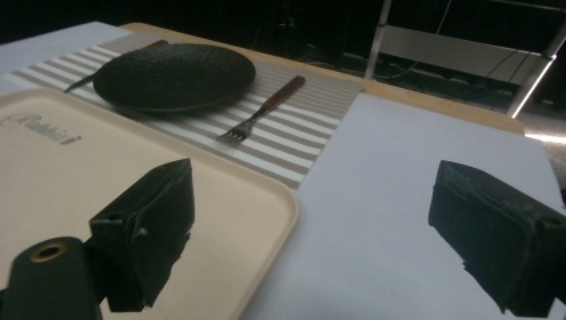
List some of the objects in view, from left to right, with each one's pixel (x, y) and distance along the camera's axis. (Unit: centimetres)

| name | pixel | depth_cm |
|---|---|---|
| beige tray | [63, 159] | 28.0 |
| black plate | [171, 76] | 41.5 |
| fork with wooden handle | [242, 131] | 33.0 |
| striped placemat | [283, 146] | 31.9 |
| white metal rack | [526, 70] | 136.3 |

